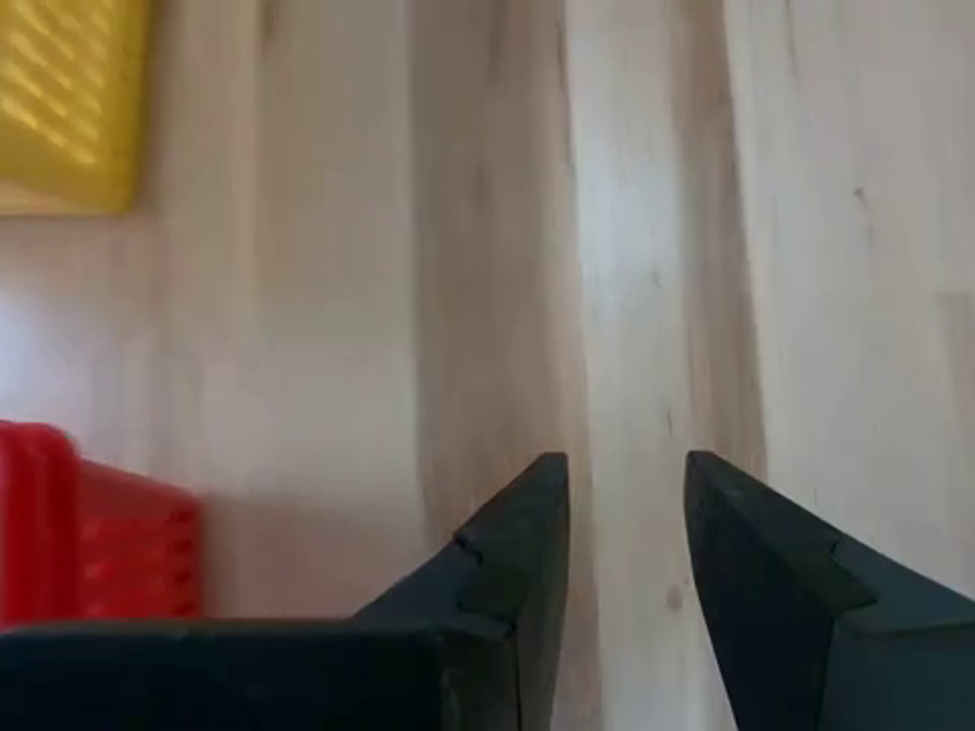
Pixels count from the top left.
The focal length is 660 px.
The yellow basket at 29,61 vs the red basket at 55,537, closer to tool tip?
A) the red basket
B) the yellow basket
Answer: A
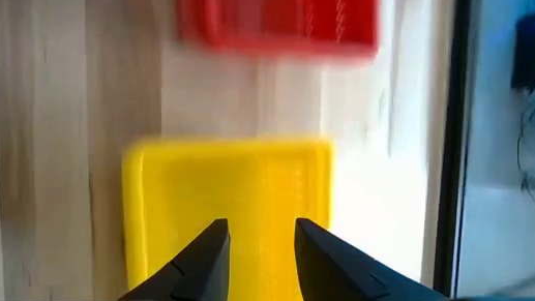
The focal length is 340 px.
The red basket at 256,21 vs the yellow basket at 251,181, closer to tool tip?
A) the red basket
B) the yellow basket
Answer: B
